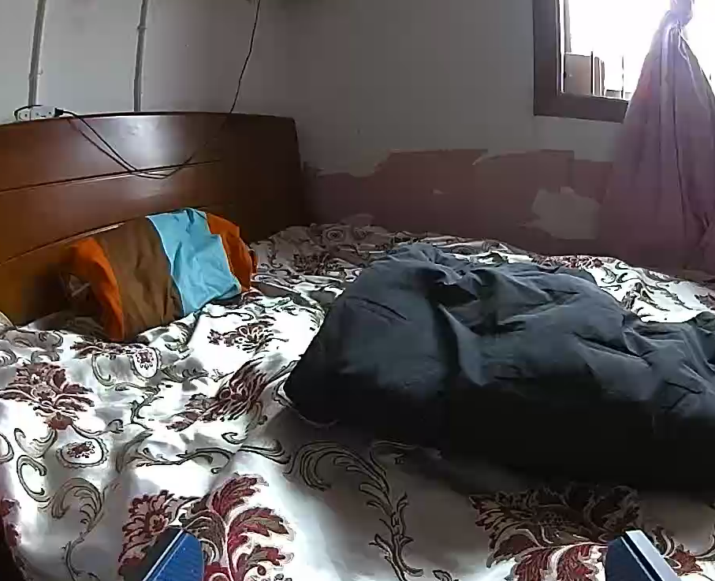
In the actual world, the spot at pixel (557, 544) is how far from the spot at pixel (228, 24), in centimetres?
Close to 163 centimetres.
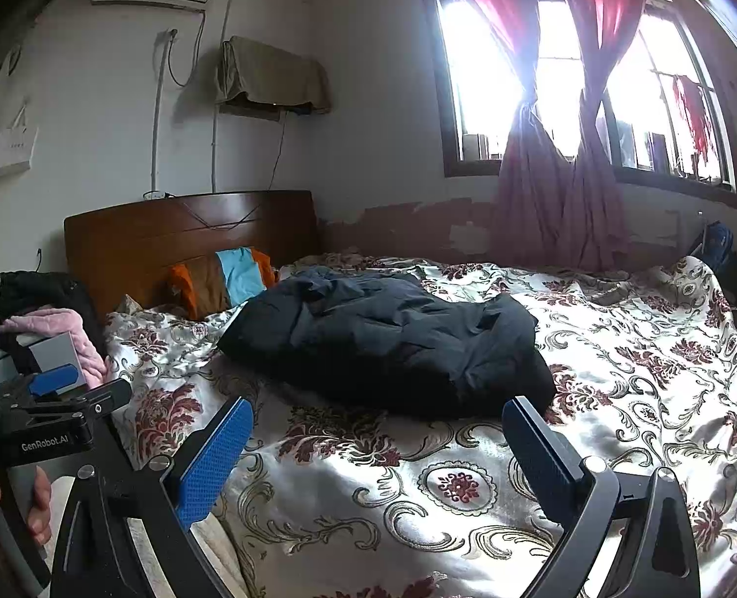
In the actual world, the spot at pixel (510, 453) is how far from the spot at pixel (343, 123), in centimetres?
Close to 186 centimetres.
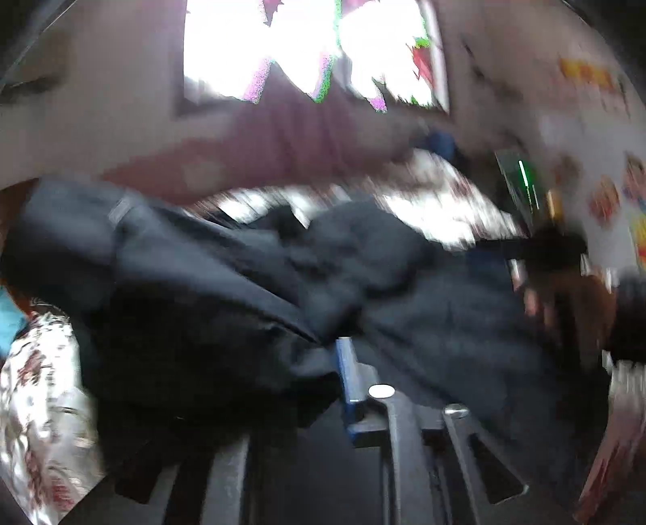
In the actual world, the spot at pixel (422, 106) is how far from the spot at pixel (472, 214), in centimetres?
Close to 88 centimetres.
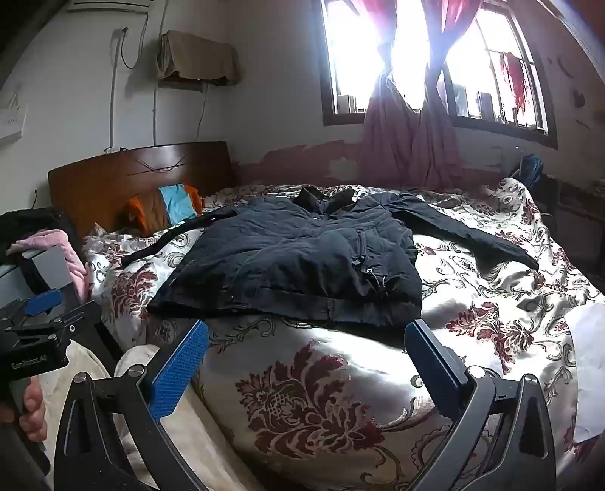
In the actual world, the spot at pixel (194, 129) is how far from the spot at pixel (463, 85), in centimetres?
Close to 198 centimetres.
